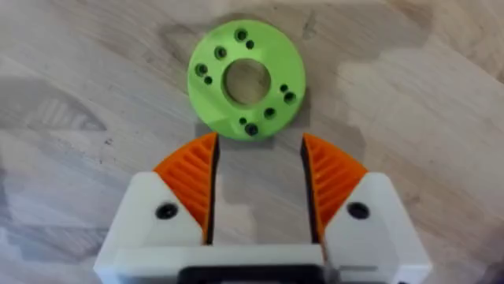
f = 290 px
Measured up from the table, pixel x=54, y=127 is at 0.0 inches.
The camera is 9.4 inches above the table.
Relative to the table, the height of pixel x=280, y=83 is 0.7 inches.
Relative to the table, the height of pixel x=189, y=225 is 5.8 inches.
